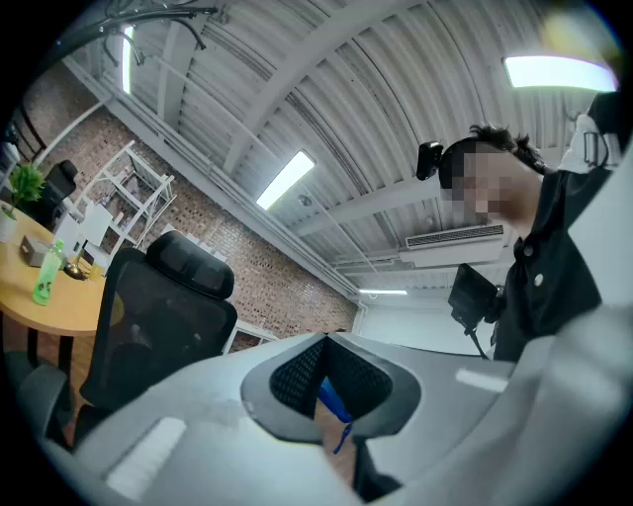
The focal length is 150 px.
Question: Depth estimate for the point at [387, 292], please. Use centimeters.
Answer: 308.7 centimeters.

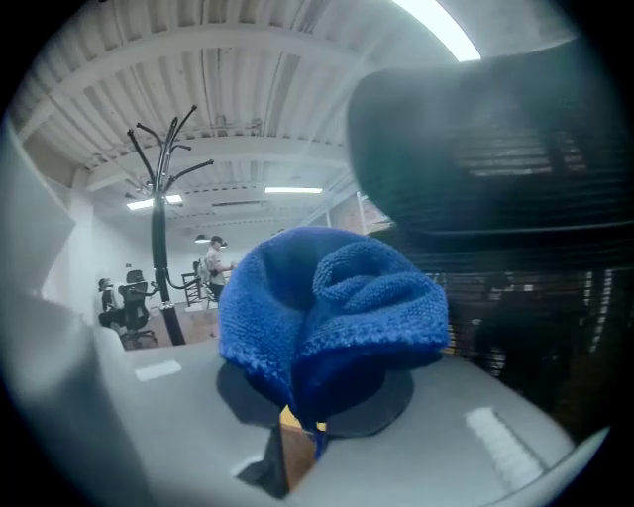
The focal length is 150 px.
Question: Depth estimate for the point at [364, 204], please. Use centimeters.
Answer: 247.0 centimeters.

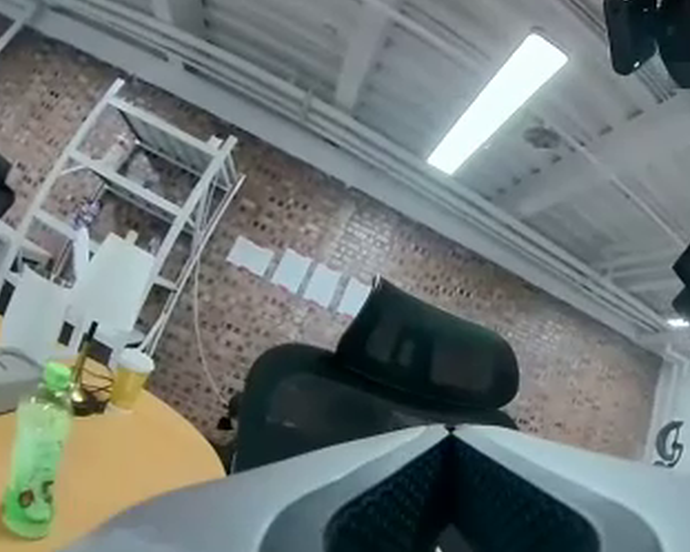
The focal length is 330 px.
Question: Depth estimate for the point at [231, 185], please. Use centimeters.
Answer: 263.6 centimeters.

